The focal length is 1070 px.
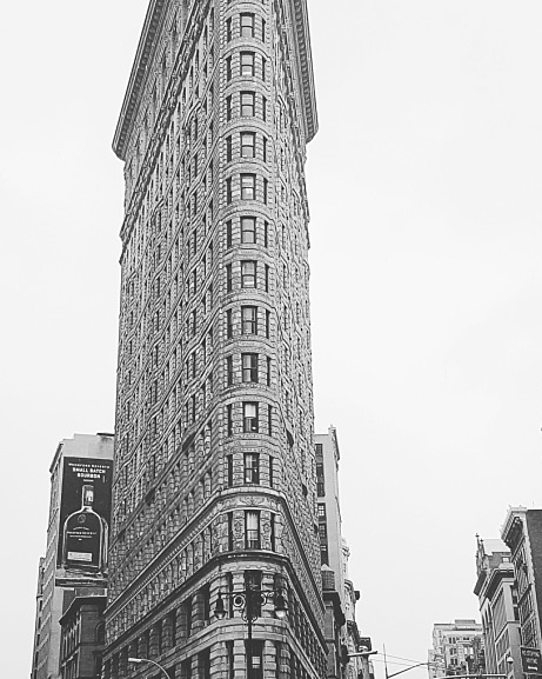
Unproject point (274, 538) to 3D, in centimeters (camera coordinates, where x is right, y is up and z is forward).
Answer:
(23, -1310, 7106)

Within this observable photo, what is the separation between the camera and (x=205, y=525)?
75271mm

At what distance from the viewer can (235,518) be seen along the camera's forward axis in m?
70.9

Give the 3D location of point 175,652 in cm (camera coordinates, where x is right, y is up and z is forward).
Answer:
(-698, -2289, 7932)

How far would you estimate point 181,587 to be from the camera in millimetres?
79083

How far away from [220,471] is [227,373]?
7.01 meters

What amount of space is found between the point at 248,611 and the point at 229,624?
23.1 meters

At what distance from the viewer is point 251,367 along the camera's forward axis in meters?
75.4

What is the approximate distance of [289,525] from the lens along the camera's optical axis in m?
77.4

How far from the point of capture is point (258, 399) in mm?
74233

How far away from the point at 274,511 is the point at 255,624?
24.7ft

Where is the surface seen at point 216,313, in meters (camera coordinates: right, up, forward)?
(-4.04, 1.91, 79.60)

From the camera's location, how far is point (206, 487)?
252 ft

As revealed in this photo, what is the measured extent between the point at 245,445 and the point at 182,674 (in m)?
17.8

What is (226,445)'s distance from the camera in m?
73.4

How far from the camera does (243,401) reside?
74171mm

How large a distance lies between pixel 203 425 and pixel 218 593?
13943 millimetres

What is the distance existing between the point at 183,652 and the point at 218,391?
18.7 metres
